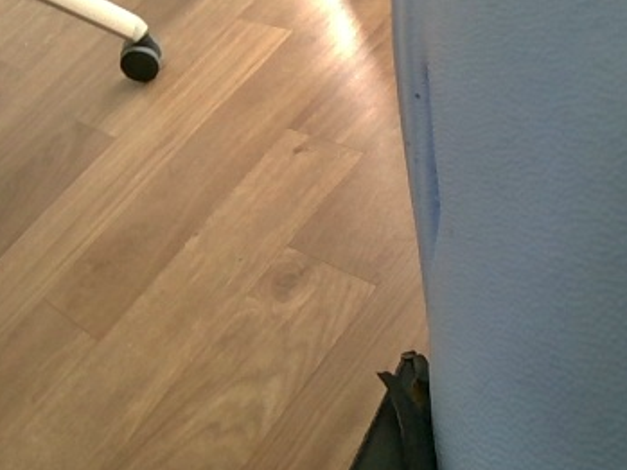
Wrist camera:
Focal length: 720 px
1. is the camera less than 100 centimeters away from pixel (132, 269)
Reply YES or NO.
YES
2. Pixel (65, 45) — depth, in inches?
47.7 inches
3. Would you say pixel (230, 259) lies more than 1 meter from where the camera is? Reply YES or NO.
NO
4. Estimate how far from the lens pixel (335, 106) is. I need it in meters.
0.825 meters
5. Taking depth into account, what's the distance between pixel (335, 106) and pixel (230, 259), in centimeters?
22.5 centimeters
